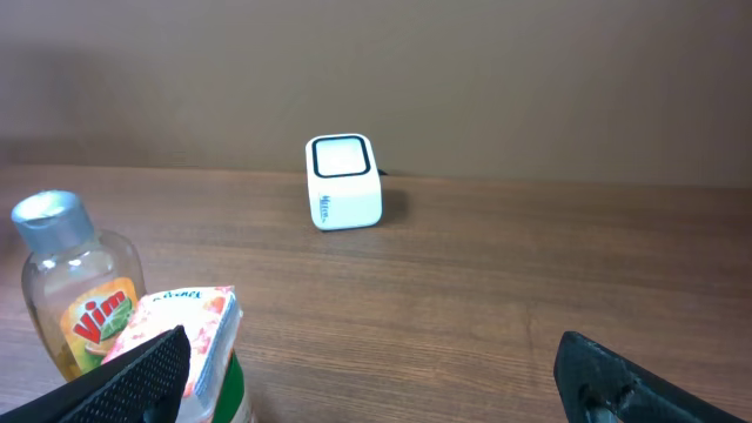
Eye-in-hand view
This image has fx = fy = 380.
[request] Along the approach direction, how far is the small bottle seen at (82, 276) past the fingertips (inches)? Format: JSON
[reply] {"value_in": 4}
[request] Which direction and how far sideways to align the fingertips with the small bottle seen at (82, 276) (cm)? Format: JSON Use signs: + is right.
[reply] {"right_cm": -17}
